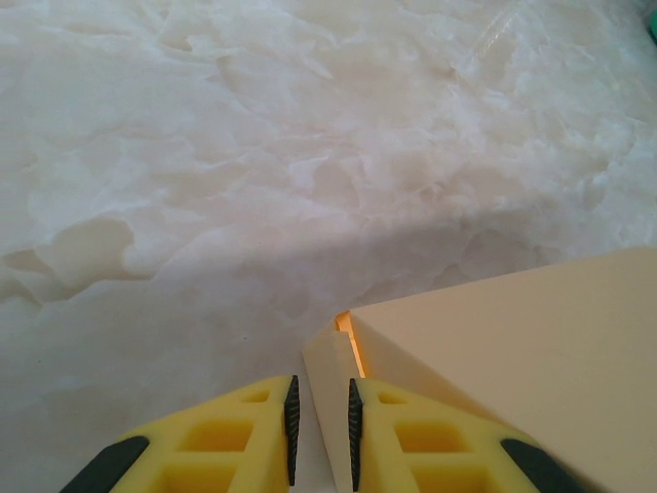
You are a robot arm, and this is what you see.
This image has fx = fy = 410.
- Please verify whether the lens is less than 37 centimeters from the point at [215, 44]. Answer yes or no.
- Yes
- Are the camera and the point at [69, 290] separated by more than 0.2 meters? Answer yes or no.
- No
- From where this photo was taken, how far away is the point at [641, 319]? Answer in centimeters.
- 10.9 centimeters
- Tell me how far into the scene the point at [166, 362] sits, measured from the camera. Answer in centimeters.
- 13.7 centimeters
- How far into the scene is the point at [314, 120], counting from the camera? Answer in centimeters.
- 19.5 centimeters
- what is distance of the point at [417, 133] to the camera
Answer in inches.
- 8.4 inches
